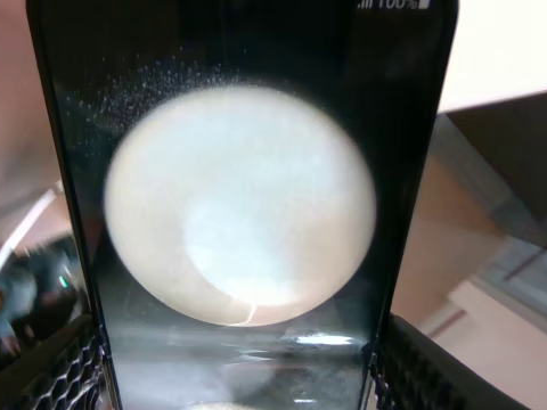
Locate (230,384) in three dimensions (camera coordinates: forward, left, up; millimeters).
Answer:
(98, 12, -48)

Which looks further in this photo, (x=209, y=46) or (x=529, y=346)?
(x=529, y=346)

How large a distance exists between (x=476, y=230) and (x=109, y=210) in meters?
1.02

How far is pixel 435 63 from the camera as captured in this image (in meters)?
0.07

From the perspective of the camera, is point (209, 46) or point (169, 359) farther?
point (169, 359)

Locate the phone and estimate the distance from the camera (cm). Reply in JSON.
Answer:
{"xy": [239, 218], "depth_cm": 7.7}

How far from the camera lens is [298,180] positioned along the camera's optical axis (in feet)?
0.24

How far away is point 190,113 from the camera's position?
68mm

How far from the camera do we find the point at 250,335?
9.1 cm

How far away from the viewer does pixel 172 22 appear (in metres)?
0.06

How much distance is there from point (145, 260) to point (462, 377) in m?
0.07

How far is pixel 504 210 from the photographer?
968 mm

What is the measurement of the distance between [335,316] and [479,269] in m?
1.00

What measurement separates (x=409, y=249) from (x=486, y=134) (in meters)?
0.32

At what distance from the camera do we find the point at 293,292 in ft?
0.28

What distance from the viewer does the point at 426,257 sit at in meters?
0.96

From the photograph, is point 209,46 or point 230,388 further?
point 230,388

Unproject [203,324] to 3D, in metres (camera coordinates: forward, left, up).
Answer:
(0.089, 0.017, -0.029)
